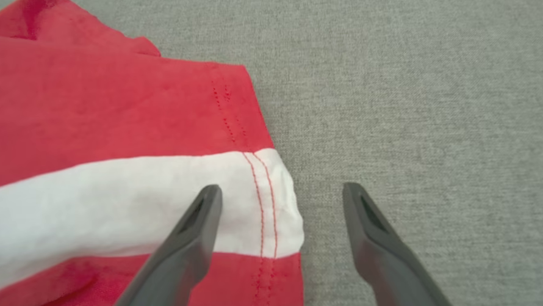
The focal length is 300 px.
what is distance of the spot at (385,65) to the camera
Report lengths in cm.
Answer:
Approximately 15.9 centimetres.
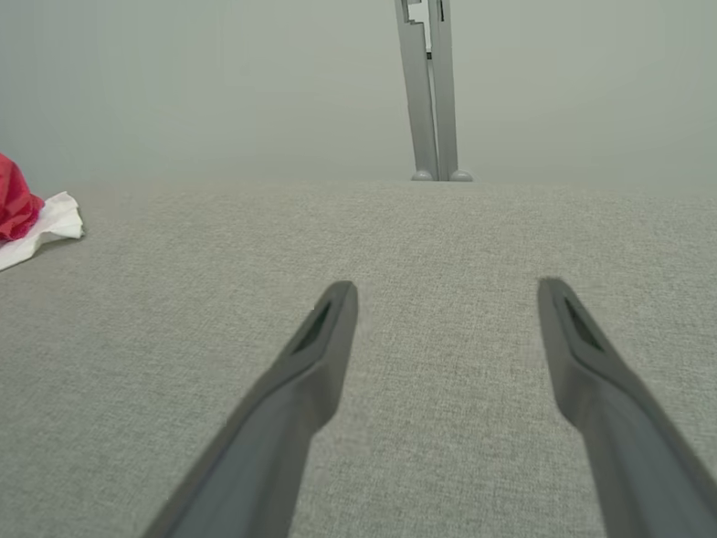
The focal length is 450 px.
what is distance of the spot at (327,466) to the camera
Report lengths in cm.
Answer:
Approximately 19.6 centimetres.
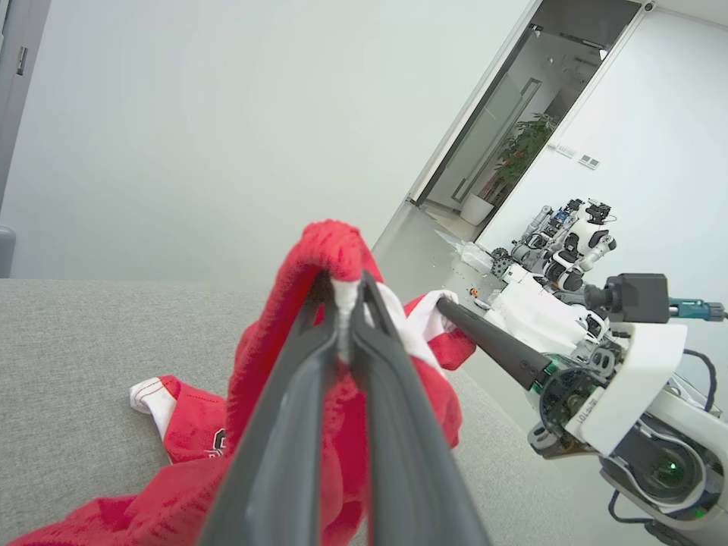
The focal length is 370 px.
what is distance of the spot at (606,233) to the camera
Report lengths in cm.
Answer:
Approximately 271.3 centimetres.
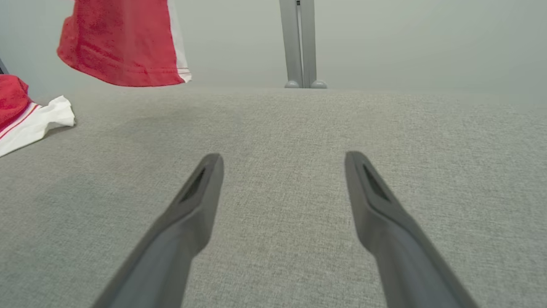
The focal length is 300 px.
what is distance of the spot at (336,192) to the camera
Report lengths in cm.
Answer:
Approximately 24.1 centimetres.
